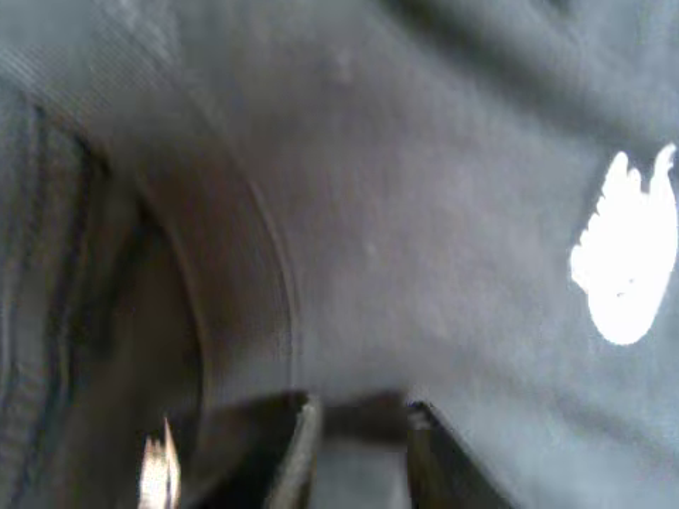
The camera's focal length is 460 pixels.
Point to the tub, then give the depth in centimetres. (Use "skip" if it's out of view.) skip
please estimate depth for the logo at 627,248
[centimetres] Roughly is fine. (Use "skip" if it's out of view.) approximately 11 cm
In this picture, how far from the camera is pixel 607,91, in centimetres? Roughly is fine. approximately 10 cm
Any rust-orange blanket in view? no
